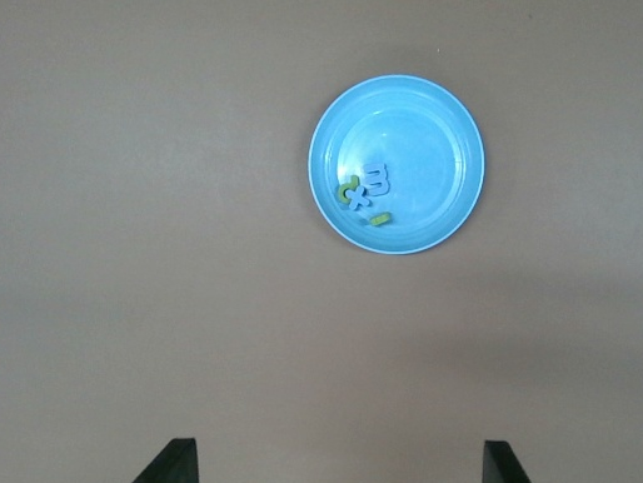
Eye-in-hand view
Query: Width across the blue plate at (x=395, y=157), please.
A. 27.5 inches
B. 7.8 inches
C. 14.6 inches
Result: B
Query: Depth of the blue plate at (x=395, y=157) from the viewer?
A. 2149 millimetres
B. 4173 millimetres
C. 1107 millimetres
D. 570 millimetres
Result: D
